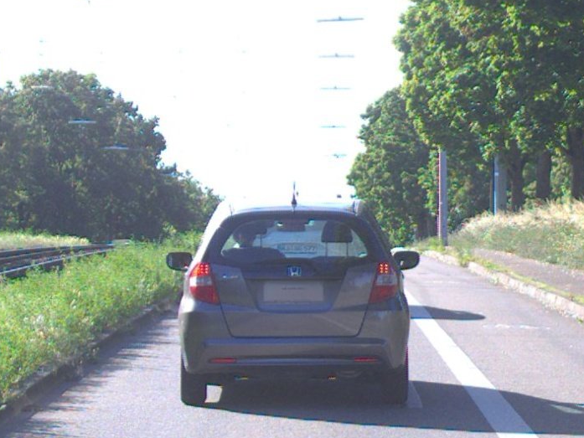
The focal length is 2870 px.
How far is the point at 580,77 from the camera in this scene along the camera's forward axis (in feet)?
201

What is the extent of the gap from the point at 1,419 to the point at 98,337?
844cm

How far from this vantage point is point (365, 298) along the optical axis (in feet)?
64.8

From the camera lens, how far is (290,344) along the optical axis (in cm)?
1968

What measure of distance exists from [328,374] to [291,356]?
0.29m

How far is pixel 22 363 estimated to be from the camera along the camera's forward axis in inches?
774

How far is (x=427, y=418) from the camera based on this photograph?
762 inches

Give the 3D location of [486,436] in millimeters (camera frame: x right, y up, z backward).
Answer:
(1216, -1357, -17949)

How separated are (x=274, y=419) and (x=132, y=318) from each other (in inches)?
417

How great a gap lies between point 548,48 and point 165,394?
40.6 m

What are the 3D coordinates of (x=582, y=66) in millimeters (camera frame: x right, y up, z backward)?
(6234, 3241, -61444)

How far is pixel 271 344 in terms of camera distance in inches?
776

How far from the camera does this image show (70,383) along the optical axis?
22144mm

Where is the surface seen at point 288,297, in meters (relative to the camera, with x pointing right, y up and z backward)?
(-0.02, -0.54, -19.68)

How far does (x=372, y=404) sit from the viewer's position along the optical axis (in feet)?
67.9

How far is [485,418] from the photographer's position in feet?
63.4
